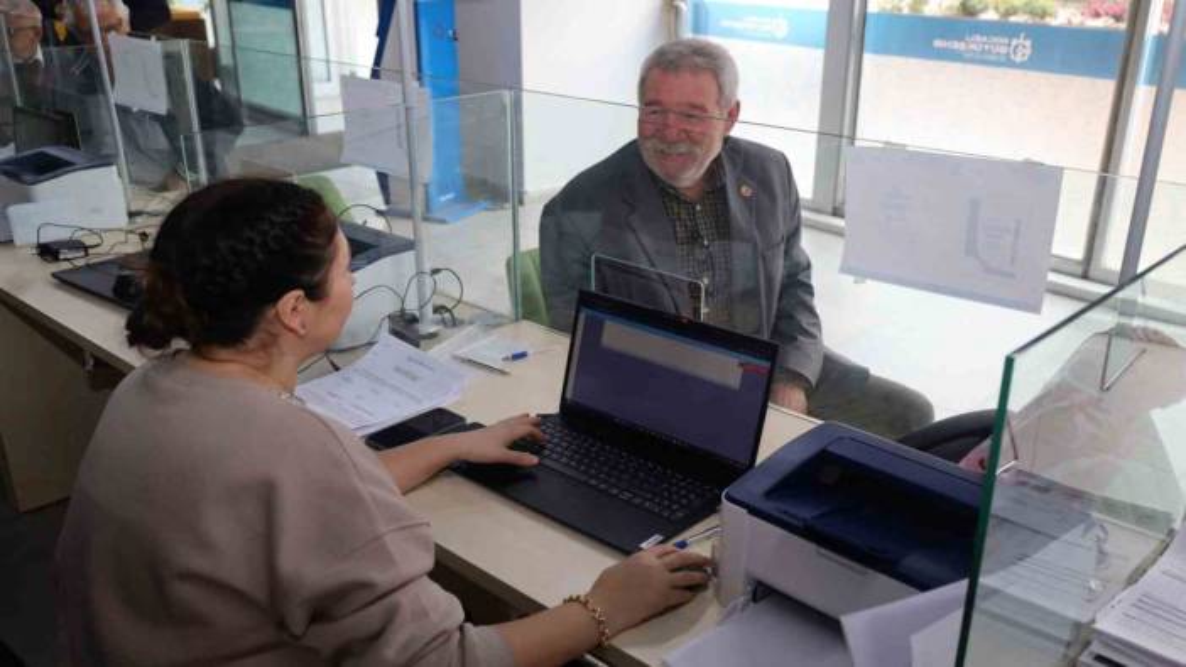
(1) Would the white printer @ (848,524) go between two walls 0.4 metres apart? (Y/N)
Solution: Y
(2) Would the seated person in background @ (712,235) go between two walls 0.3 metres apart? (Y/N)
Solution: N
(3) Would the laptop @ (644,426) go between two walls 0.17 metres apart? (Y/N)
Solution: N
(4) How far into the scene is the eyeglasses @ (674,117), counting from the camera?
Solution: Around 2.62 metres
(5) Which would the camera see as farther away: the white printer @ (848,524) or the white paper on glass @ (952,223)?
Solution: The white paper on glass
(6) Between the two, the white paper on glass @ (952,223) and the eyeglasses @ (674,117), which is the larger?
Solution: The white paper on glass
